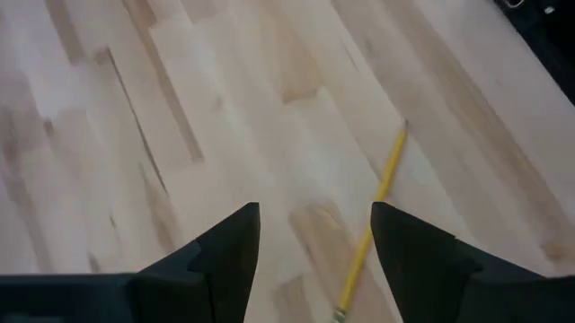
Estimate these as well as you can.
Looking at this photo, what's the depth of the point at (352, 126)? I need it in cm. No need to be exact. 26 cm
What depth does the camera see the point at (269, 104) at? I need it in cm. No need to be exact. 27 cm
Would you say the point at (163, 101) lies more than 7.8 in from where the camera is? yes
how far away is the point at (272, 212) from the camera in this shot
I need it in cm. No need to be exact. 25 cm
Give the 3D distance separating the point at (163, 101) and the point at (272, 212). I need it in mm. 150 mm
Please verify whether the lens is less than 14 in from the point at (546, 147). yes
